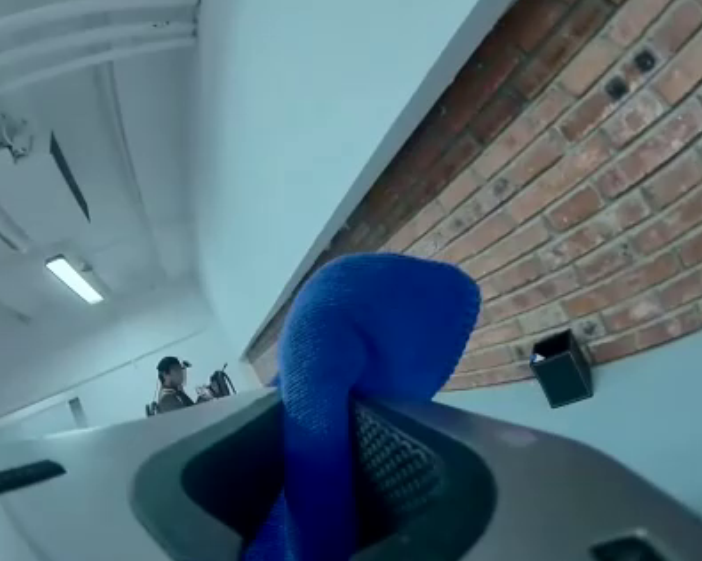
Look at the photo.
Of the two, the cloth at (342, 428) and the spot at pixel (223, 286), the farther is the spot at pixel (223, 286).
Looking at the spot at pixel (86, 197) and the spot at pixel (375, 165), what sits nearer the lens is the spot at pixel (375, 165).
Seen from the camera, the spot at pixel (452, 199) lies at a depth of 63.5 cm.
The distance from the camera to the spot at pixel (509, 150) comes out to 48.8 cm.
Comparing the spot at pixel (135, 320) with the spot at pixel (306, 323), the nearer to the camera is the spot at pixel (306, 323).
